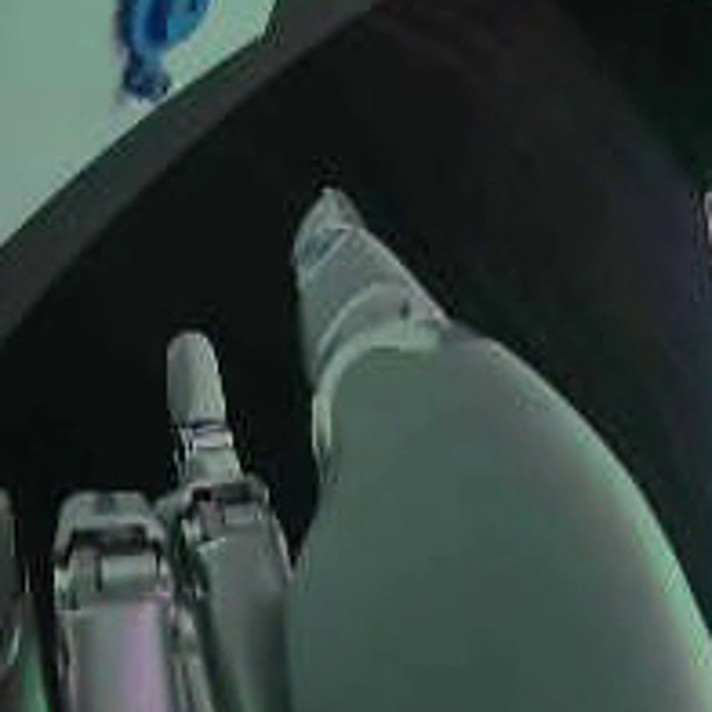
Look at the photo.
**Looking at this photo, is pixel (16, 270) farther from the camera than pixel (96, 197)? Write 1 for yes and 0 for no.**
0

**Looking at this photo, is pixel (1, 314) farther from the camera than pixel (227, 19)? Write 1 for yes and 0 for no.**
0

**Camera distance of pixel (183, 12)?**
21.3 centimeters

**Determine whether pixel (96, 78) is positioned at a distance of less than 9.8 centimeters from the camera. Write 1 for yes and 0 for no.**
0

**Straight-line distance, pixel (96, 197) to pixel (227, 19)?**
12.8 centimeters

